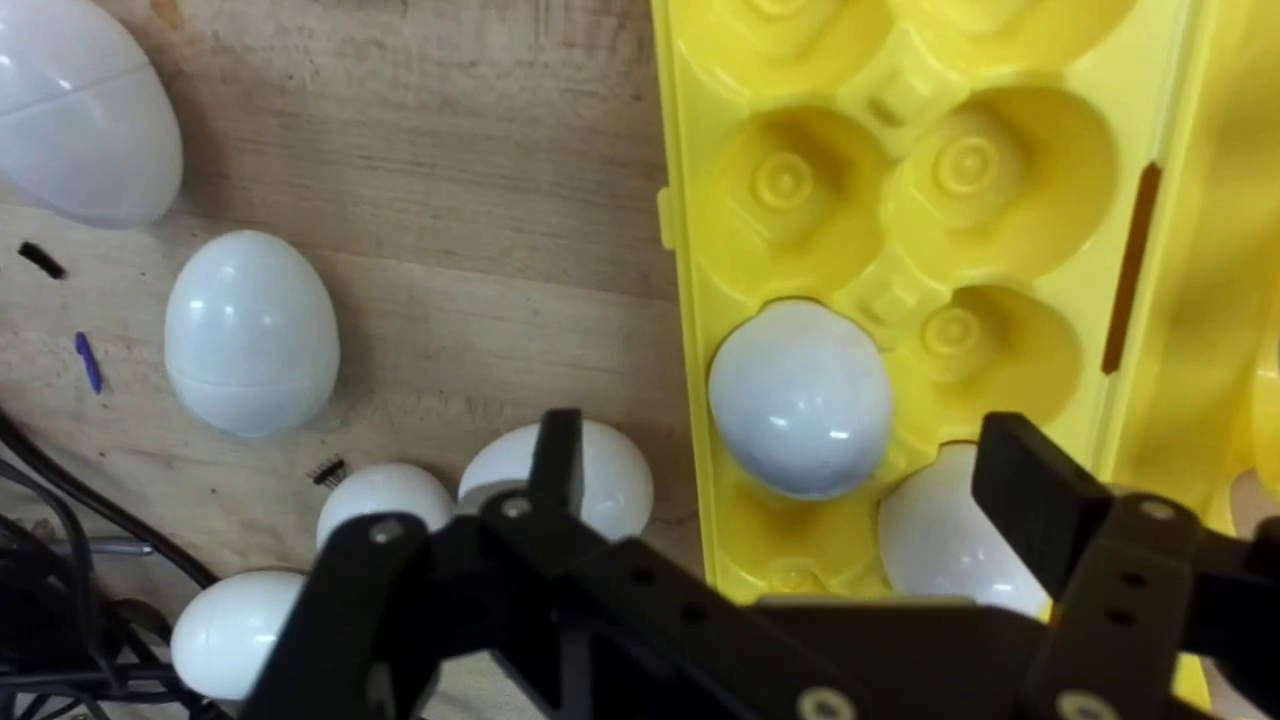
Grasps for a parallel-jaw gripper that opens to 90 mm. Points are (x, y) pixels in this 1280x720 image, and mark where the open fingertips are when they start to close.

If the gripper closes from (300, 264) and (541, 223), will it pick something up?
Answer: No

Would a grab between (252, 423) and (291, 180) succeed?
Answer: Yes

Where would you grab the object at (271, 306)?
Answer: [[163, 298], [388, 313]]

